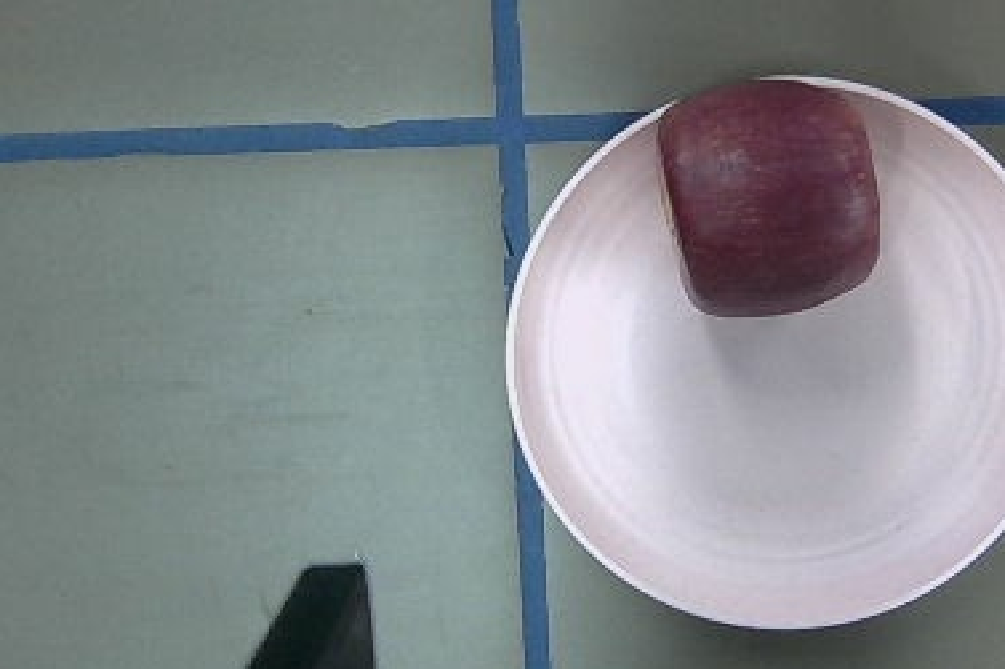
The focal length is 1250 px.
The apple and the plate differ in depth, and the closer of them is the apple.
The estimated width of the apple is 6.3 centimetres.
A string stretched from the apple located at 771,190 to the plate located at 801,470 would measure 13.5 centimetres.
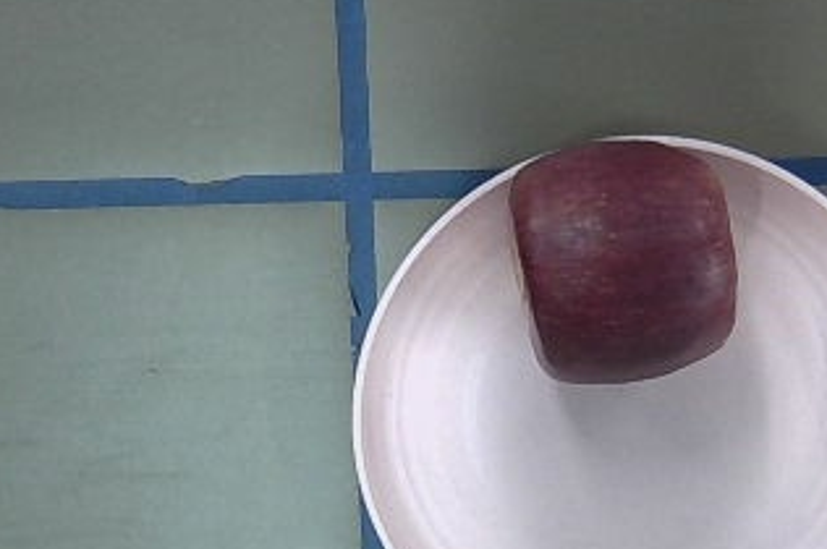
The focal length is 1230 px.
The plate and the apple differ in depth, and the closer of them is the apple.
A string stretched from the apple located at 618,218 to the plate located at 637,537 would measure 14.4 centimetres.
